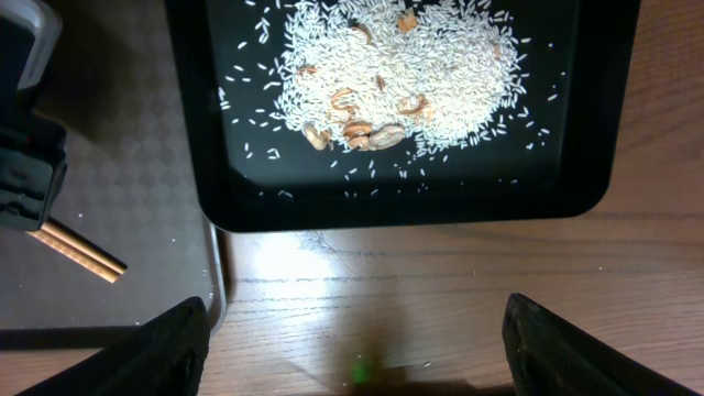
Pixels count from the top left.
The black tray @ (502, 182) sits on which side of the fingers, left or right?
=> right
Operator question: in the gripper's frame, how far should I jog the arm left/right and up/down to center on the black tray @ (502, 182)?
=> right by 116 mm; down by 32 mm
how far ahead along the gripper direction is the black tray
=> roughly 182 mm
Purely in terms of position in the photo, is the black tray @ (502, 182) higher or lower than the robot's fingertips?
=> higher
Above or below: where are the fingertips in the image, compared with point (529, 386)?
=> above
